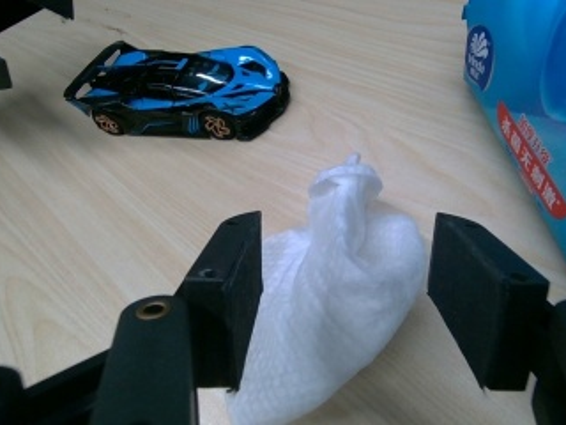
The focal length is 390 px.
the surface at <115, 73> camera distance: 27.6 cm
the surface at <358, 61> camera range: 26.0 cm
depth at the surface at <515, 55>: 14.7 cm
